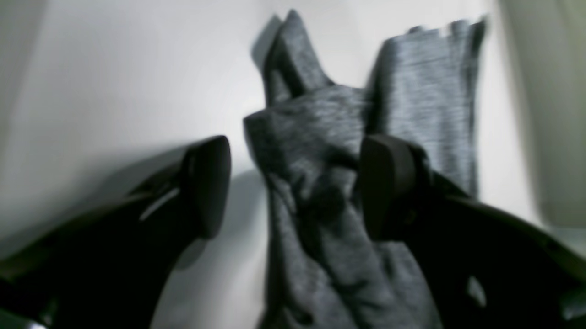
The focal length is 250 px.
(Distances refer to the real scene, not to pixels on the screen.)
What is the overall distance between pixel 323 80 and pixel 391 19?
0.126 m

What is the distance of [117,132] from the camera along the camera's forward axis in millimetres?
97

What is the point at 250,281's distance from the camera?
0.129 meters

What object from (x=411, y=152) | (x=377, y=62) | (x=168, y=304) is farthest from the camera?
(x=377, y=62)

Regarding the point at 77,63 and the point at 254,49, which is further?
the point at 254,49

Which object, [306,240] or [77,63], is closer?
[77,63]

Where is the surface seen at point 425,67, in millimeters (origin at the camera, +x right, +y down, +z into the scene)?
(126, -98, 244)

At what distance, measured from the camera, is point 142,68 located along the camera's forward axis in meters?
0.104

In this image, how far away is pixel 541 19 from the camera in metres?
0.449

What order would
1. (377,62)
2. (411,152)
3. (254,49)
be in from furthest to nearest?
(377,62), (254,49), (411,152)

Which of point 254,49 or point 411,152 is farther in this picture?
point 254,49

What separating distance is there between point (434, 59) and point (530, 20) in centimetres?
40.0

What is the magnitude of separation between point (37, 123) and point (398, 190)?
12.2 cm

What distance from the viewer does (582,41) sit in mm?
434

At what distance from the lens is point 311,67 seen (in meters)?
0.148

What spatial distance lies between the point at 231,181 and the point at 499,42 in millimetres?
556

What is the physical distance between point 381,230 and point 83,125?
0.114 meters

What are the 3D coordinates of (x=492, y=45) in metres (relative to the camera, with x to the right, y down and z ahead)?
(0.325, -0.203, 0.411)

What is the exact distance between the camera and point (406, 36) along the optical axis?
22.9 centimetres

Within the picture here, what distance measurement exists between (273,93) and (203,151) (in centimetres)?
7.1

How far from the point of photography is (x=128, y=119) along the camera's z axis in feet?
0.328

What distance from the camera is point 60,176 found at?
0.086 metres

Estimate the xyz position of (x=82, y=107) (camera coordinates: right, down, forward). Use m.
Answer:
(-0.080, -0.022, 0.091)
